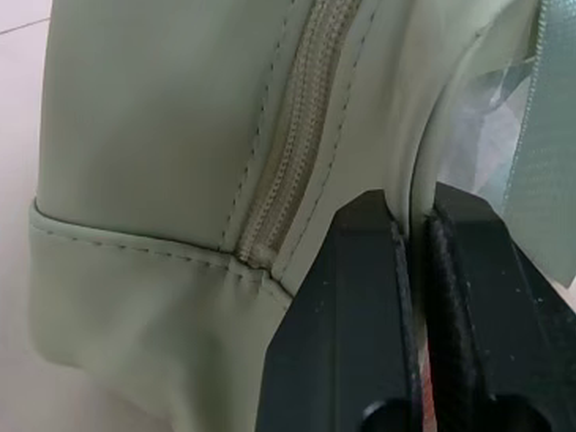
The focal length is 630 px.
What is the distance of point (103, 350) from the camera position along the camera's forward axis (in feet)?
0.440

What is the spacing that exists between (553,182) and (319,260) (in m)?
0.060

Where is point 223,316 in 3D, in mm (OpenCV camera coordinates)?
(-12, 20, 126)

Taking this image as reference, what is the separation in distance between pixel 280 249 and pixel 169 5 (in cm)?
4.7

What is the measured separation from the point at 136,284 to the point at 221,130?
37 mm

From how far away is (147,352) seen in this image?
0.427ft

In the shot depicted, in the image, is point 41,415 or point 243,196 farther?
point 41,415

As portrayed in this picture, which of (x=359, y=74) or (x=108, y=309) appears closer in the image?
(x=359, y=74)

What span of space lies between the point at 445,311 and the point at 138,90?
68mm

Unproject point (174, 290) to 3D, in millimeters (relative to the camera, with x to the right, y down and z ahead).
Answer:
(-22, 14, 125)

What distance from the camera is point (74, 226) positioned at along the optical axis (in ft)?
0.404

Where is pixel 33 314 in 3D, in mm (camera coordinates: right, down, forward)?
(-55, 21, 142)

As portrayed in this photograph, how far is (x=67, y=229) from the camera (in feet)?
0.407

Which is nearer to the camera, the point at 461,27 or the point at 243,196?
the point at 461,27

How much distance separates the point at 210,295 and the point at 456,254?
2.60 inches

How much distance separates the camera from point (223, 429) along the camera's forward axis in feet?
0.430

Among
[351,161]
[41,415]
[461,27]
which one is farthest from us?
[41,415]

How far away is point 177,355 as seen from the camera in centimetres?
13.0

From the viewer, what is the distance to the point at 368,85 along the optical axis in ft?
0.324

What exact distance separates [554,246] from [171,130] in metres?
0.079

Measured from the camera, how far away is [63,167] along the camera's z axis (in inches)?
4.69

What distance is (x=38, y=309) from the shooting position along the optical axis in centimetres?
14.0

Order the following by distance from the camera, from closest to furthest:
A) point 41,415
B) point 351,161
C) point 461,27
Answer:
1. point 461,27
2. point 351,161
3. point 41,415
